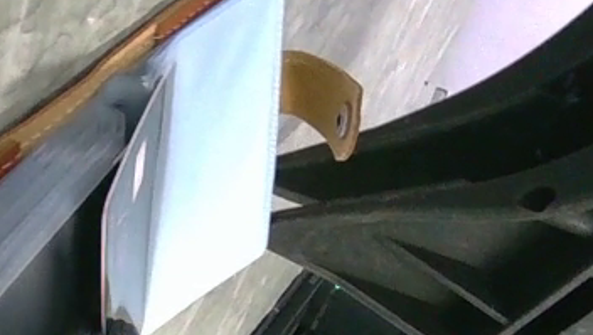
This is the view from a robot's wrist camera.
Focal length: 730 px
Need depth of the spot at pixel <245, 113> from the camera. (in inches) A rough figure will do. Estimated at 7 inches.
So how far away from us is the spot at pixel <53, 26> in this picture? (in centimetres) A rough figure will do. I'd say 12 centimetres.
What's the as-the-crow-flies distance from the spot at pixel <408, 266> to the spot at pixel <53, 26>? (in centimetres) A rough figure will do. Approximately 15 centimetres.
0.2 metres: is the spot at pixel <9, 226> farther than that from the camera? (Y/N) N
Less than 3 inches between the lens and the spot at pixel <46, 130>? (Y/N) N
